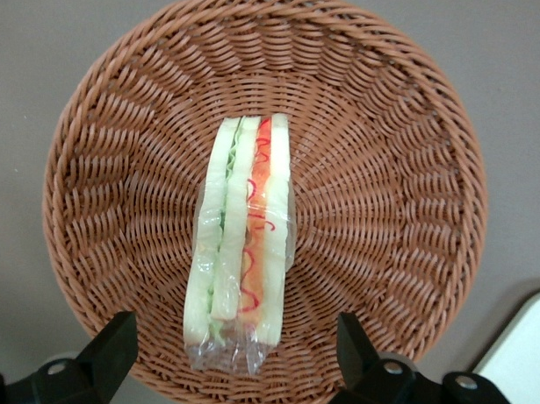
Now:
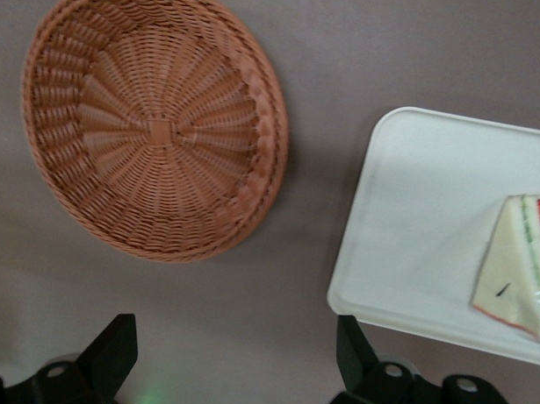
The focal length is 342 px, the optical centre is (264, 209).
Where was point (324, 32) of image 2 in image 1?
[513, 172]
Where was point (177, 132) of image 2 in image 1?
hidden
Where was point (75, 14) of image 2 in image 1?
[232, 20]
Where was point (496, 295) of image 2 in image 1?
out of view
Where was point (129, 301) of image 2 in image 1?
out of view
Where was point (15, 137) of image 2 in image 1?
[4, 136]
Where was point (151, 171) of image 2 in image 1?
hidden
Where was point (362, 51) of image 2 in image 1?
out of view
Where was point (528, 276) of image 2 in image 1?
out of view
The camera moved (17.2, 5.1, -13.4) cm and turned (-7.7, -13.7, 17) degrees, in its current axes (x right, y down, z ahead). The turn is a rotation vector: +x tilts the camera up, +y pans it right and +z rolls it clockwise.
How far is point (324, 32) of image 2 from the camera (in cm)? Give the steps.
Match in image 1: (513, 172)
Lens distortion: small
With the camera's turn undone = (513, 172) rotated by (7.7, 13.7, -17) degrees = (645, 1)
Parallax in x = 645 - 324 = 321 px
Pixels from centre = 645 - 264 = 381 px
Depth = (focal length * move right - pixels from centre * move ahead) / parallax = (342 * 17.2 - 381 * (-13.4)) / 321 = (5882.4 - (-5105.4)) / 321 = 10987.8 / 321 = 34.2 cm
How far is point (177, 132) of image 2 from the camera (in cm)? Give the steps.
Match in image 1: hidden, so can't triangulate
Depth by eye: about 38.8 cm
